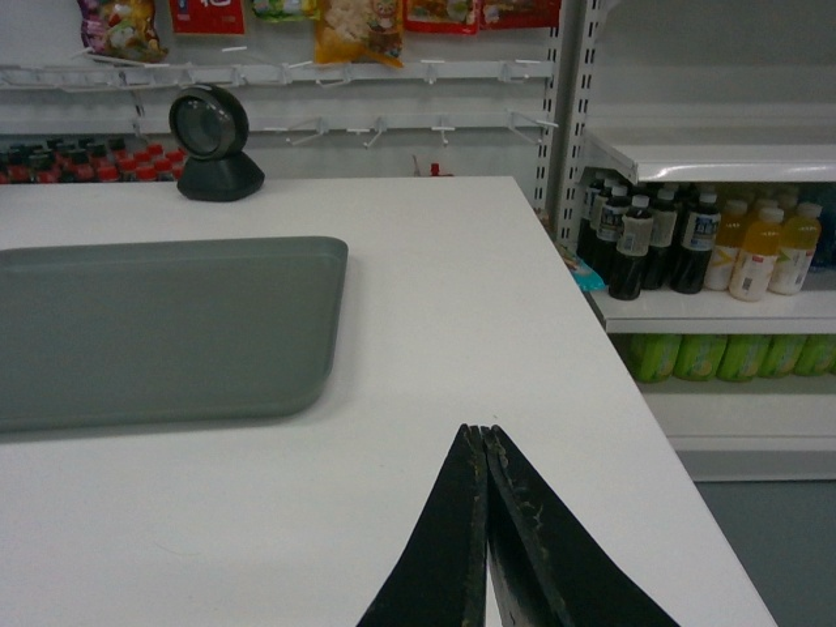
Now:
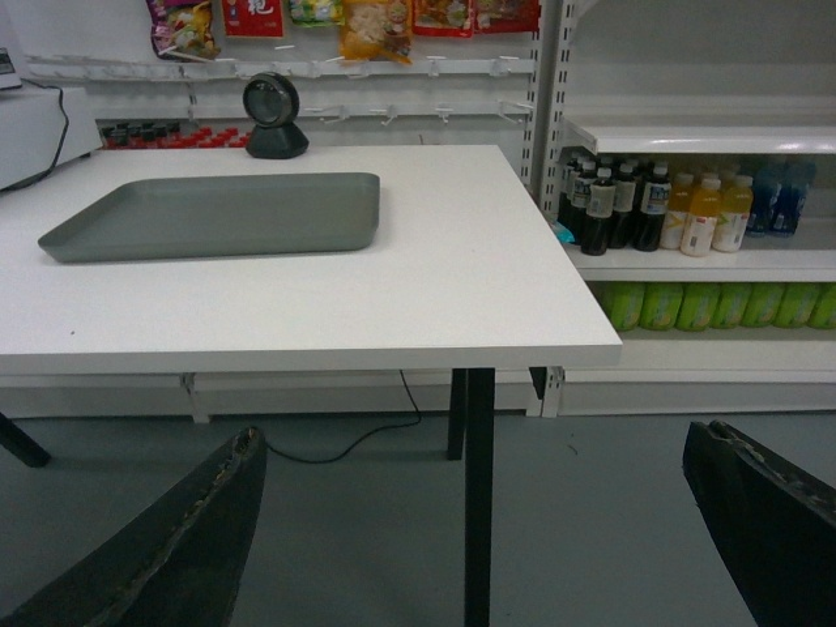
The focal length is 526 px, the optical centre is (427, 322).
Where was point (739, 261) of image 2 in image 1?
[799, 308]
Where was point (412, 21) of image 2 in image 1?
[403, 14]
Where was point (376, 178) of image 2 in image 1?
[344, 245]
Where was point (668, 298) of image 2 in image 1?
[709, 345]
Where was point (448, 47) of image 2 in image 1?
[448, 46]
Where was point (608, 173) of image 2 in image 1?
[645, 202]
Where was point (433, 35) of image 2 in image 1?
[429, 32]
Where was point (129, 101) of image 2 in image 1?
[62, 112]
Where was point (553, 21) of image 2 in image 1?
[575, 14]
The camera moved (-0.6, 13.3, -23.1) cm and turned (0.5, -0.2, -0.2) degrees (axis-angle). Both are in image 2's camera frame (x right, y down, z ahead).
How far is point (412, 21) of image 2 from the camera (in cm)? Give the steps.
In image 1: (403, 14)
Lens distortion: small
Without the rotation = (403, 14) rotated by (-0.5, 0.2, 0.2) degrees = (406, 20)
Disparity in x = 406 - 412 = -6 px, too small to triangulate
Depth: about 125.9 cm
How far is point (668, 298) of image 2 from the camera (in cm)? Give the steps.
In image 1: (709, 345)
Lens distortion: small
Without the rotation = (709, 345) rotated by (-0.5, 0.2, 0.2) degrees = (711, 351)
Disparity in y = 351 - 298 = 53 px
Pixels from centre = 351 - 322 = 29 px
Depth = (focal length * move down - pixels from centre * move ahead) / disparity = (526 * 13.3 - 29 * (-23.1)) / 53 = (6995.8 - (-669.9)) / 53 = 7665.7 / 53 = 144.6 cm
